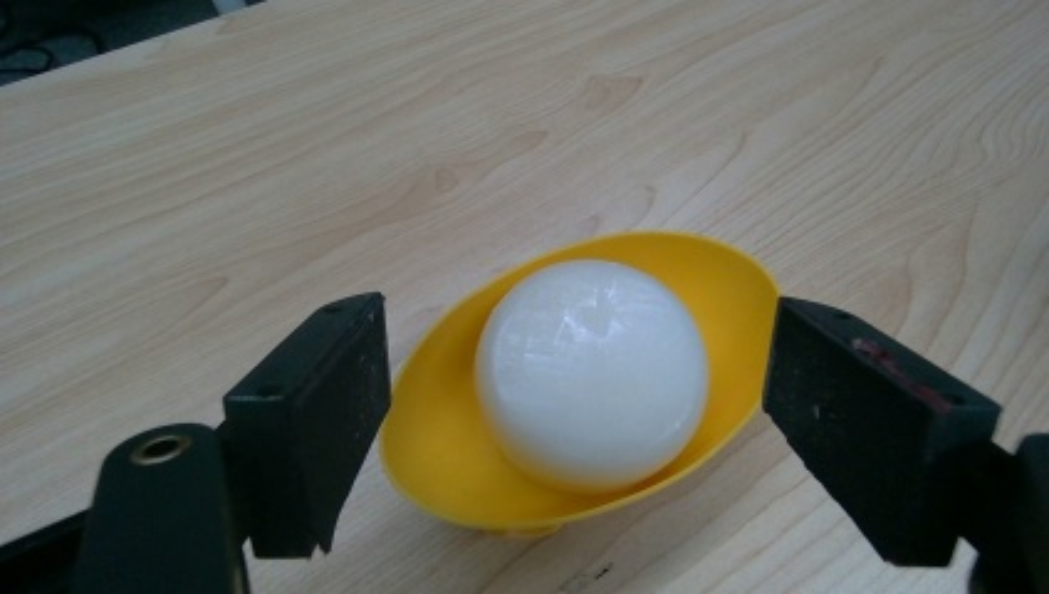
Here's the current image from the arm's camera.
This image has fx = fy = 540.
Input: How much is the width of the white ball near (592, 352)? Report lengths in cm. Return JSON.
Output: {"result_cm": 6.3}
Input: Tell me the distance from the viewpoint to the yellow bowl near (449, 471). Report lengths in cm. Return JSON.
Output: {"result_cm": 15.2}
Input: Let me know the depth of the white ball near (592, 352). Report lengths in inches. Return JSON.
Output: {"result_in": 5.7}
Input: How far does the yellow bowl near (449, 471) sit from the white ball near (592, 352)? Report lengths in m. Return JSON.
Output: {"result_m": 0.053}
